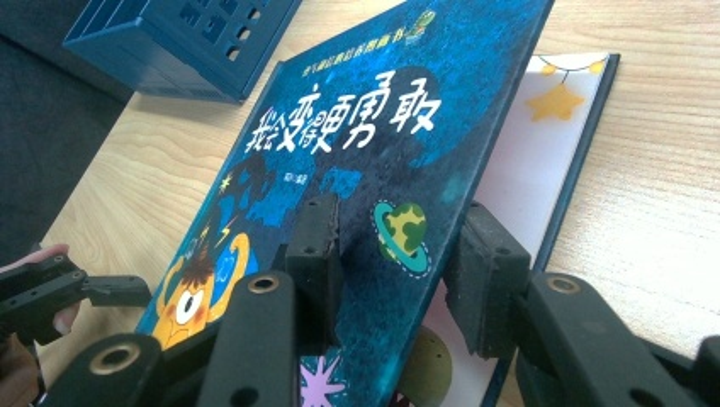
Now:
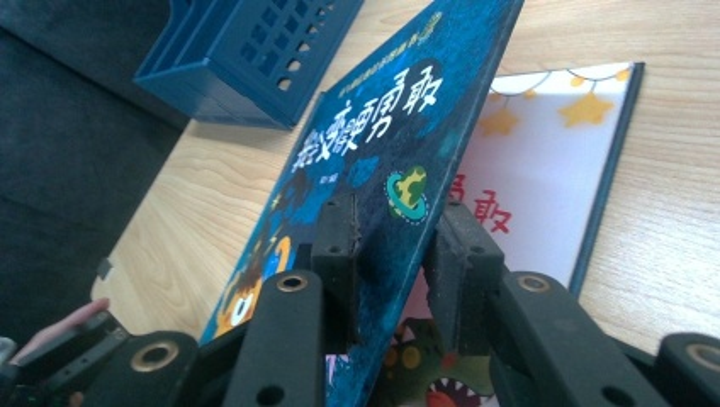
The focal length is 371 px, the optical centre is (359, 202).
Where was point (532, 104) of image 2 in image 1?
hidden
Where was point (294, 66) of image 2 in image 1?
[245, 35]
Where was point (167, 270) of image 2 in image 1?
[105, 255]
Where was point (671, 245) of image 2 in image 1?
[626, 224]
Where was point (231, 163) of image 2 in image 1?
[176, 139]
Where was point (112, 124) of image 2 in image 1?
[48, 96]
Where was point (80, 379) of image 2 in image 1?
out of view
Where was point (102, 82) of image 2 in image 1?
[34, 48]
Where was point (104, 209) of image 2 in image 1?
[42, 190]
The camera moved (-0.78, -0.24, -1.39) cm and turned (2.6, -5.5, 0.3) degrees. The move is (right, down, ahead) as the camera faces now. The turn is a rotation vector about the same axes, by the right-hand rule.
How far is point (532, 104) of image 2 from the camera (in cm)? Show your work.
Match in image 1: hidden, so can't triangulate
Depth ≈ 18.3 cm
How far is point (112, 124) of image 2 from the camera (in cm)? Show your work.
Match in image 1: (48, 96)
Lens distortion: small
Corrected for the turn = (48, 96) rotated by (-2.6, 5.5, -0.3) degrees = (107, 122)
Shift in x = 107 − 112 = -5 px, too small to triangulate
Depth ≈ 105.5 cm
